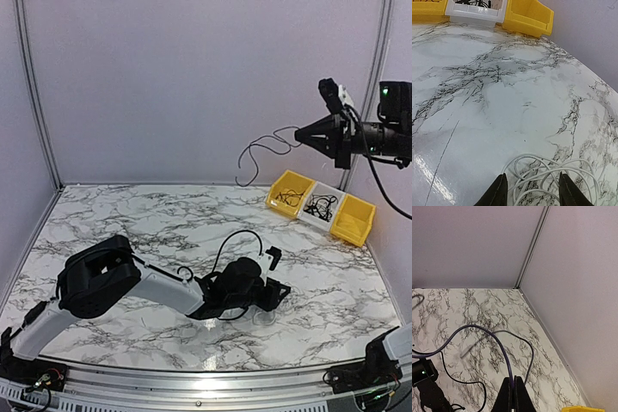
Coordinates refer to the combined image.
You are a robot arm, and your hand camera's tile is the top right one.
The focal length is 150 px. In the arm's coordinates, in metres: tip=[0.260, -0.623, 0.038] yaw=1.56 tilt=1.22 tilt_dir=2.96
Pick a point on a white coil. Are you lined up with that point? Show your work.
White coil: pixel (537, 165)
Going straight down, the gripper lands at: (521, 186)
Error right in the picture ≈ 0.015 m
Error up in the picture ≈ 0.022 m
Picture right, in the arm's axes = (cos(yaw), sin(yaw)) = (cos(1.56), sin(1.56)) = (0.011, 1.000)
Picture up, in the arm's axes = (-sin(yaw), cos(yaw)) = (-1.000, 0.011)
Move = error right * picture right + error up * picture up = 0.015 * (0.011, 1.000) + 0.022 * (-1.000, 0.011) = (-0.022, 0.015) m
New position = tip + move = (0.260, -0.623) + (-0.022, 0.015) = (0.238, -0.608) m
Length of the move = sqrt((-0.022)^2 + 0.015^2) = 0.027 m
Lined up (within 0.02 m)? 0.027 >= 0.02, so no
